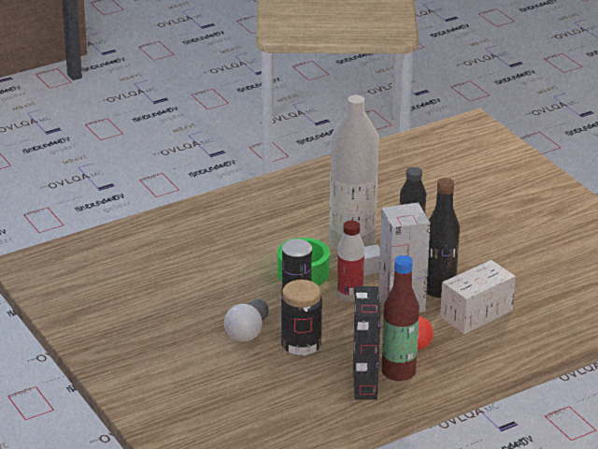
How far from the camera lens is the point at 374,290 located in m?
3.172

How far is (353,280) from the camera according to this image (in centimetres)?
341.8

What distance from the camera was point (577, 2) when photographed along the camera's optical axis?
248.09 inches

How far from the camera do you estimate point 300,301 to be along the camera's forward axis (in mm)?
3242

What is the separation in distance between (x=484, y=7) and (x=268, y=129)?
1.332 meters

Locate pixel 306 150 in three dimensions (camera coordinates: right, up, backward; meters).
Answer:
(0.020, 0.216, -5.502)

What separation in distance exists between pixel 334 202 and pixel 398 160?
14.27 inches

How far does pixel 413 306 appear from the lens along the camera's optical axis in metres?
3.179

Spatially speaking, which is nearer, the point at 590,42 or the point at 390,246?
the point at 390,246

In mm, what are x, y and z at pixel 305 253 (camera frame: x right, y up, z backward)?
(11, -52, -3339)

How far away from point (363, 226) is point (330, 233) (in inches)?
3.01

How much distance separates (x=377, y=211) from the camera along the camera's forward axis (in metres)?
3.694

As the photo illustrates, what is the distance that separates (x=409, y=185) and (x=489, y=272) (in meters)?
0.246

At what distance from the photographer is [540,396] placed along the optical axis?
14.960 feet

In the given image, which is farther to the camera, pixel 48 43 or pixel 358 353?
pixel 48 43

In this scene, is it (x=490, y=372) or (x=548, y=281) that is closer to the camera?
(x=490, y=372)

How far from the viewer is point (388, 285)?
3.382 metres
